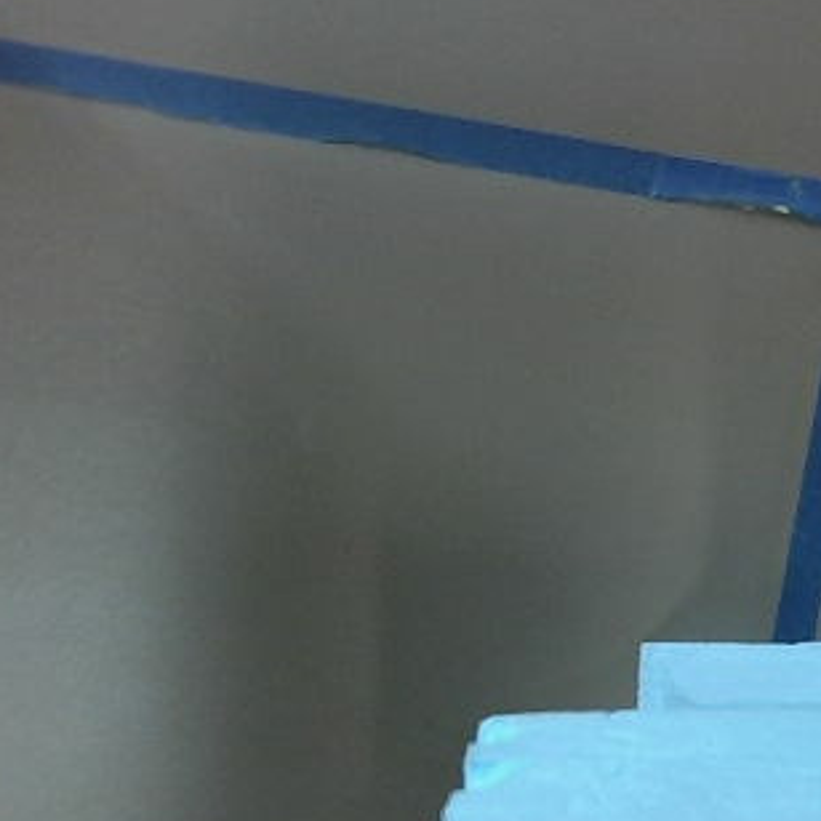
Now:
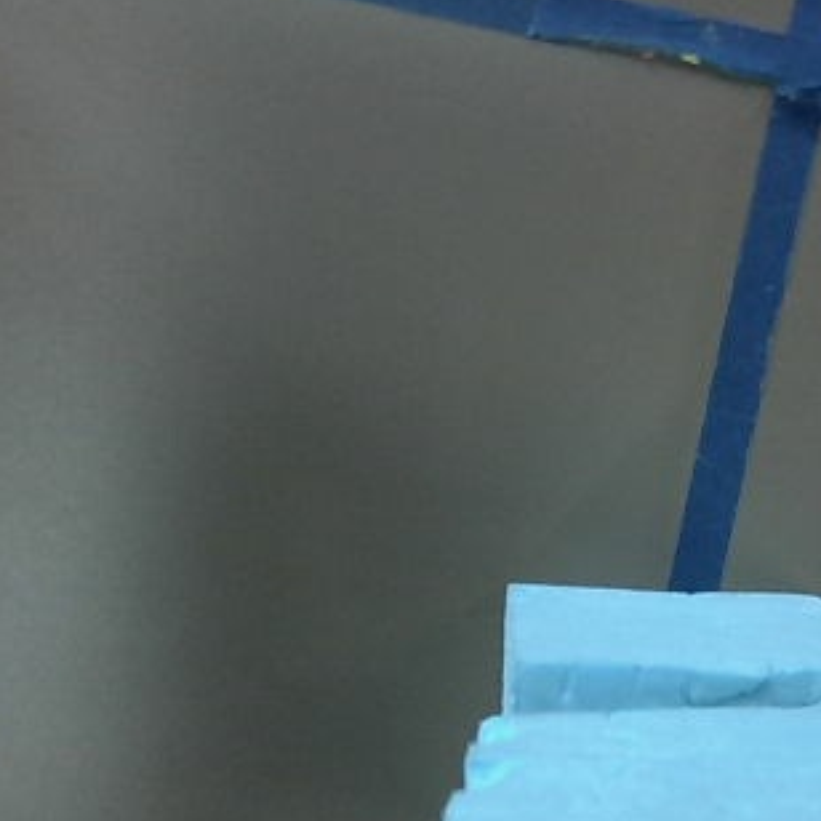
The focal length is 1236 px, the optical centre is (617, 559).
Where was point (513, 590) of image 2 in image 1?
[646, 649]
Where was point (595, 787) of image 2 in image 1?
moved
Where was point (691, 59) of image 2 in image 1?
[782, 210]
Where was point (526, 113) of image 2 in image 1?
[649, 258]
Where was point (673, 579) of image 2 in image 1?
[776, 633]
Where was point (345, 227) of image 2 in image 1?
[503, 355]
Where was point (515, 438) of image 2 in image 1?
[645, 521]
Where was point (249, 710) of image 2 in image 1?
[428, 756]
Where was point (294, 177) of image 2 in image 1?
[462, 316]
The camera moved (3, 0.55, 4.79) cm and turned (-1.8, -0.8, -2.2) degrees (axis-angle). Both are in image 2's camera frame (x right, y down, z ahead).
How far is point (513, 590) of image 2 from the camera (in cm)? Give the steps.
Same point in image 1: (646, 649)
Lens distortion: small
With the camera's turn undone = (646, 649) rotated by (1.8, 0.8, 2.2) degrees = (660, 611)
Disparity in x = 660 − 513 = 147 px
Pixels from centre = 660 − 617 = 43 px
Depth = (focal length × move right − pixels from centre × move ahead) / disparity = (1236 × 3 − 43 × 4.79) / 147 = (3708 − 205.97) / 147 = 3502.03 / 147 = 23.8 cm
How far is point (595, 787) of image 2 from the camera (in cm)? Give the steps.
Same point in image 1: it moved, so can't triangulate
Depth by eye ≈ 13.3 cm
